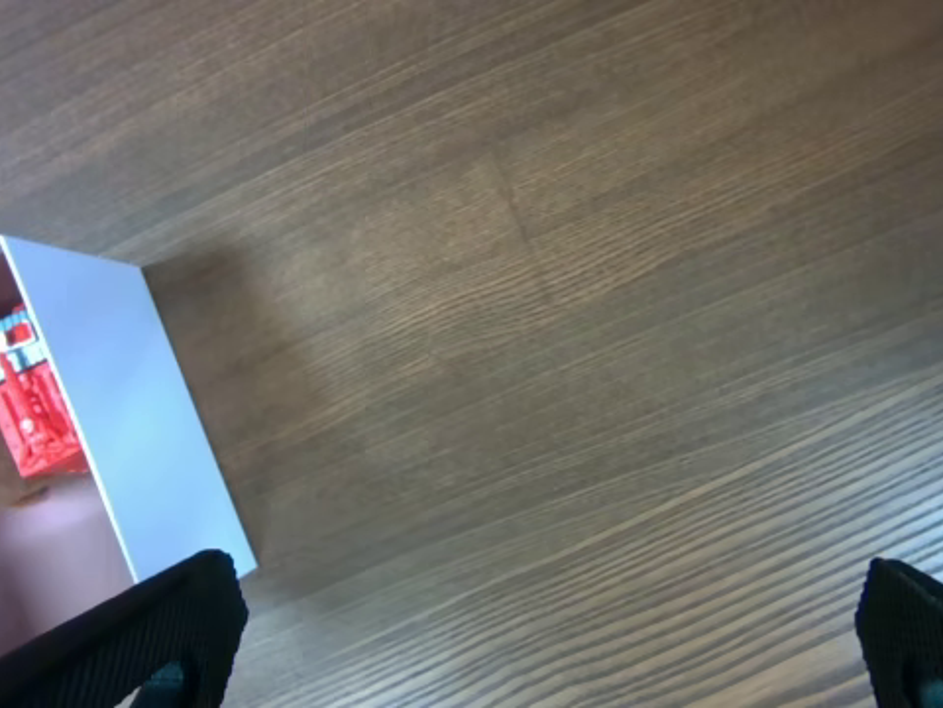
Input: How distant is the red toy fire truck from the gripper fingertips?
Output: ~33.0 centimetres
